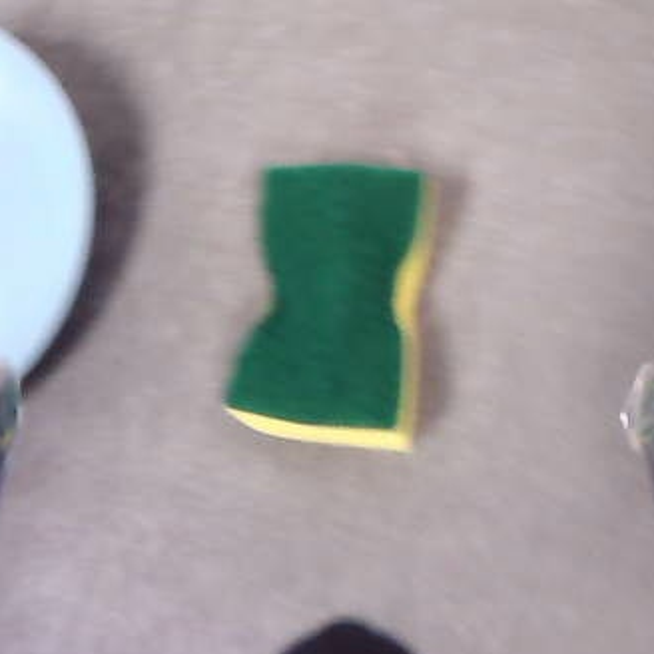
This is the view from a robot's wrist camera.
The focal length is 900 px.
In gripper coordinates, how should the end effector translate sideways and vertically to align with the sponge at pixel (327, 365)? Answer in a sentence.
The in-plane displacement from the gripper axis to the sponge at pixel (327, 365) amounts to 0.001 m to the left and 0.092 m down.
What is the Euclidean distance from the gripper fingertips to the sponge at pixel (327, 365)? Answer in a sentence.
The fingertips are 0.188 m from the sponge at pixel (327, 365).
